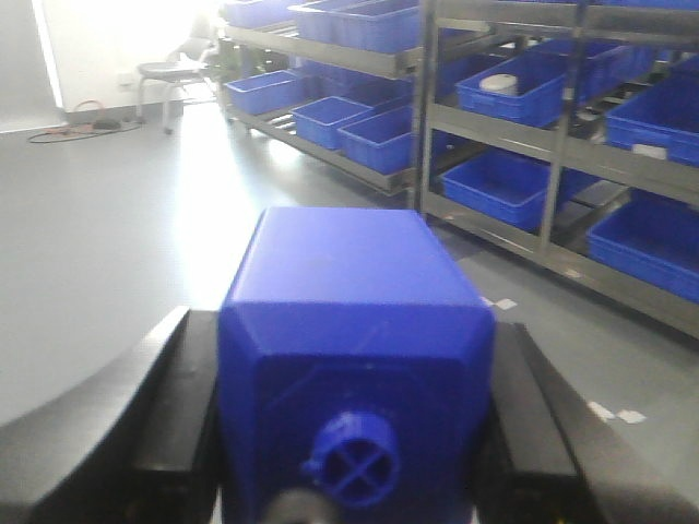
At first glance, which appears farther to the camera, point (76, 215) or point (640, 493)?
point (76, 215)

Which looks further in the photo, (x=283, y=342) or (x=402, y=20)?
(x=402, y=20)

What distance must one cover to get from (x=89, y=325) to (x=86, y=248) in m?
0.597

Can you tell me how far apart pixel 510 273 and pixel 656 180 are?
652mm

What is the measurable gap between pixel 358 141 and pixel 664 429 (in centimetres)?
162.6

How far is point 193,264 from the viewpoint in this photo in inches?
85.58

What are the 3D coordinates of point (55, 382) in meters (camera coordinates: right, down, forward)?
(-0.809, 0.418, 1.568)

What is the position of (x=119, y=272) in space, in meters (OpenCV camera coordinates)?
(-0.848, 0.137, 2.122)

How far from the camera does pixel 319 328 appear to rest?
0.077 metres

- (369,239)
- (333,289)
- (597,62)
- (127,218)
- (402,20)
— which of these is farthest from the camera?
(127,218)

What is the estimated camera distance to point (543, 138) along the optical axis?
182.7 cm

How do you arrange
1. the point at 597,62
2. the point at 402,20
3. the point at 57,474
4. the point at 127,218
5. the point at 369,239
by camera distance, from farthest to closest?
the point at 127,218
the point at 402,20
the point at 597,62
the point at 369,239
the point at 57,474

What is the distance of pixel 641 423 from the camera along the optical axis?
1.408 m

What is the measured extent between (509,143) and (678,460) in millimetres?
1102

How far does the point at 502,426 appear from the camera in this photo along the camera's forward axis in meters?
0.080

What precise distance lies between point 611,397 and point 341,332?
1657 millimetres

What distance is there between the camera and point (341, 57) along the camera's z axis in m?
2.491

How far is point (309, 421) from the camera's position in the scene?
77 mm

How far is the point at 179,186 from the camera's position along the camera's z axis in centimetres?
293.0

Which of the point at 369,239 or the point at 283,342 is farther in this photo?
the point at 369,239

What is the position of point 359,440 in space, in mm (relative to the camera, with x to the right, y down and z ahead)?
(3, 28, 75)

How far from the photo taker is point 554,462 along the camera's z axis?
73mm

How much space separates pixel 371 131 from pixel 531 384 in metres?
2.669
